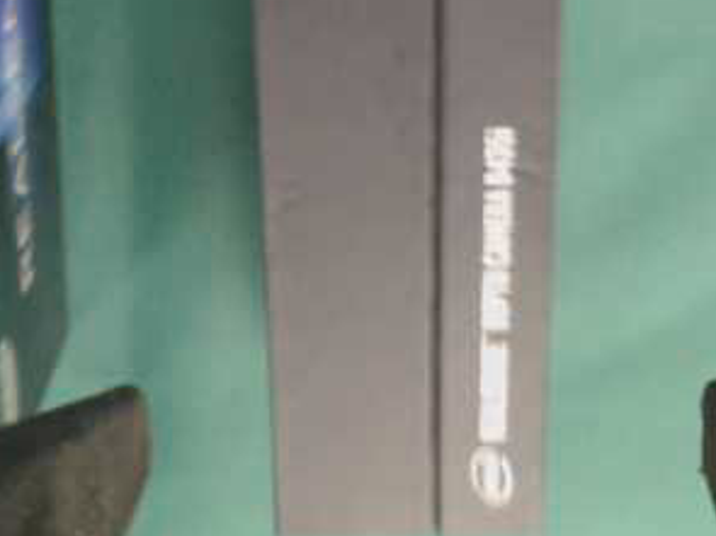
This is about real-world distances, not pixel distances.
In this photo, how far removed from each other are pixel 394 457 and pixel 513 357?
0.098 ft

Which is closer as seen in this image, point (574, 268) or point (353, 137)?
point (353, 137)

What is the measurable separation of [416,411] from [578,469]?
4.66 inches

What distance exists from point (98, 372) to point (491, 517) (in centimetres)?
12.7

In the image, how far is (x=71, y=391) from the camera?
0.389 meters

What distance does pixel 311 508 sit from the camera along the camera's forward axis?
0.301m

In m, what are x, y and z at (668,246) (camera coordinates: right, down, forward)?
(0.075, -0.005, 0.377)

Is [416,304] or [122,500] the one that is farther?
[416,304]

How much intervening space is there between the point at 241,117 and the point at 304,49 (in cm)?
9.9

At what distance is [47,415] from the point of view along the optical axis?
0.475 ft

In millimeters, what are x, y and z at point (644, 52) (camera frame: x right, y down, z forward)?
(65, -49, 360)

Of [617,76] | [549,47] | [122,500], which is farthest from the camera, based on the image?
[617,76]

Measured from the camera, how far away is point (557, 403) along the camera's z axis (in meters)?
0.393

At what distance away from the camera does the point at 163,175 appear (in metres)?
0.371

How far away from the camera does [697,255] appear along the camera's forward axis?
0.378 meters

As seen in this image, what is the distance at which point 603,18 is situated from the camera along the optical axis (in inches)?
14.08

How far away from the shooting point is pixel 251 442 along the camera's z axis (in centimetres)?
39.7

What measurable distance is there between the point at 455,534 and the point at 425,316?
0.046 m

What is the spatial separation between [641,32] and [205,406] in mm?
139

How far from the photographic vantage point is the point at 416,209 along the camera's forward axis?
0.279m

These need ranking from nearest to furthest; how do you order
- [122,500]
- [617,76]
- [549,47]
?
[122,500], [549,47], [617,76]

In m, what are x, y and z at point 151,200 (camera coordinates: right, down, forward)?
(-0.048, -0.016, 0.373)
